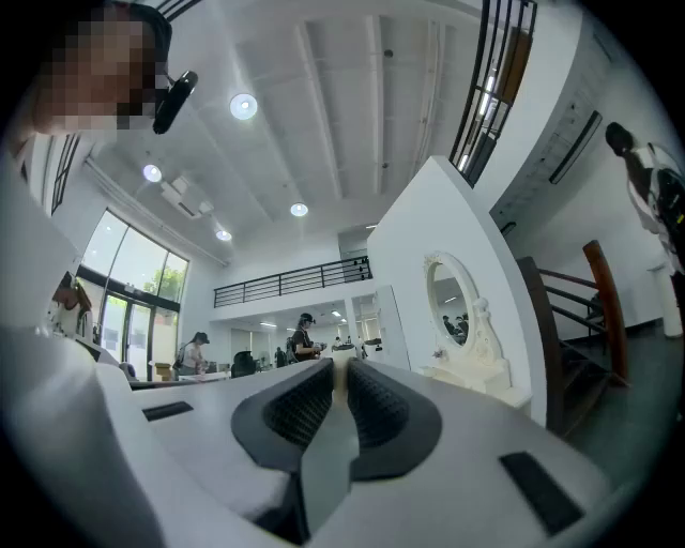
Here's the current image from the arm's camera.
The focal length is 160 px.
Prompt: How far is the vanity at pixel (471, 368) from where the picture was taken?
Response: 0.71 m

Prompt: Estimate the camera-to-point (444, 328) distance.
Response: 1.06 m

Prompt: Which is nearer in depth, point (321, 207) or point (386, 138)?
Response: point (386, 138)

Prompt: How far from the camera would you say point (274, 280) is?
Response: 5.43 m

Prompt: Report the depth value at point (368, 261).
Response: 5.36 m

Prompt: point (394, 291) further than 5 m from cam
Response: nope

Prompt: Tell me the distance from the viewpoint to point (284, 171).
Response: 4.41 m

